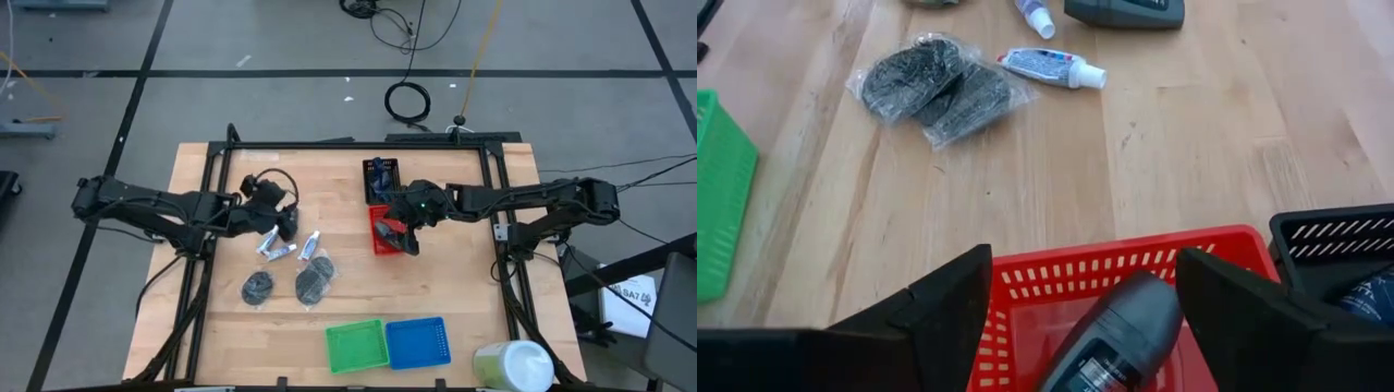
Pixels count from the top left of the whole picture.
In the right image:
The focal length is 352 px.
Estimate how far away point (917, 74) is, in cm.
29.0
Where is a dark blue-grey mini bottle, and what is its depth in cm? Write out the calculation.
Location: (1116, 338)
Endpoints: (1078, 321), (1155, 371)
Size in pixels = √((1155 - 1078)² + (371 - 321)²) = 92 px
True size ≈ 4.3 cm
Depth = focal length · true size / size in pixels = 352 · 4.3 / 92 = 16.5 cm
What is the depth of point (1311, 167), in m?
0.25
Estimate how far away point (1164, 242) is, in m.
0.17
